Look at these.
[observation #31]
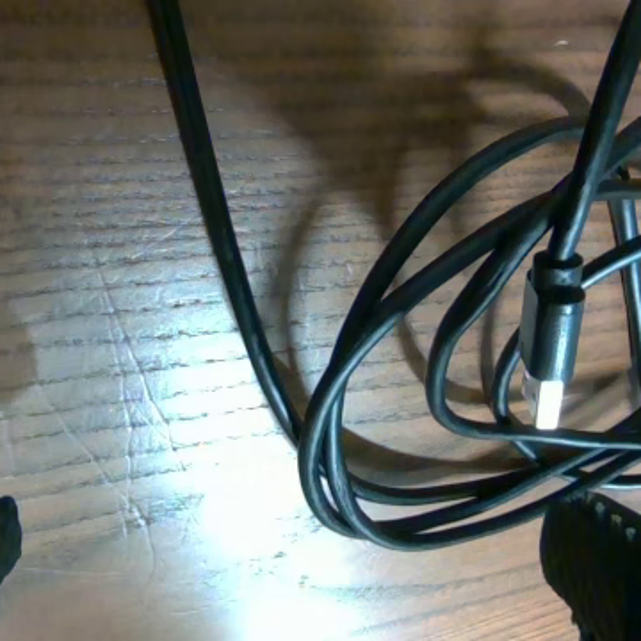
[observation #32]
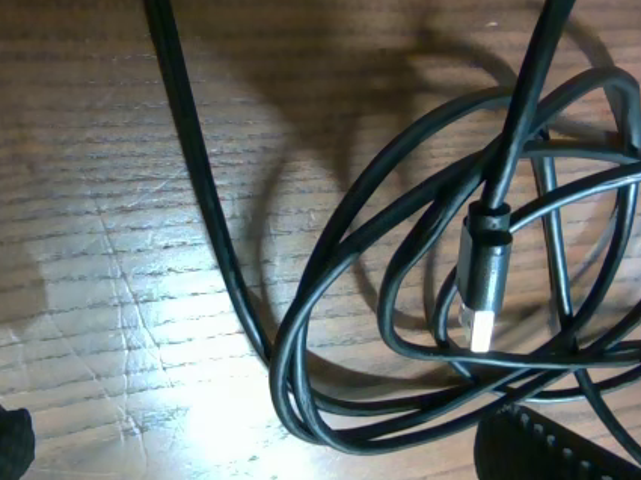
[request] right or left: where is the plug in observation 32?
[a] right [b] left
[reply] a
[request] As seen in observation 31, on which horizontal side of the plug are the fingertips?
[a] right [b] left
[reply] b
